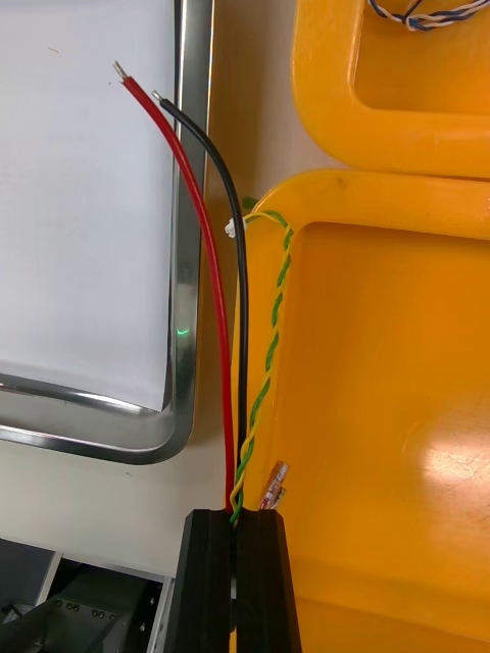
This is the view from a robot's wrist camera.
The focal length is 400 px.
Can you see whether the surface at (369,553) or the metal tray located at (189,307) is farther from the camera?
the surface at (369,553)
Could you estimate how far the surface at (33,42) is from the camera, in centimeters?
approx. 17.3 cm
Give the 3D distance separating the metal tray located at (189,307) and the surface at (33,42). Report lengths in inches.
approx. 5.2 in
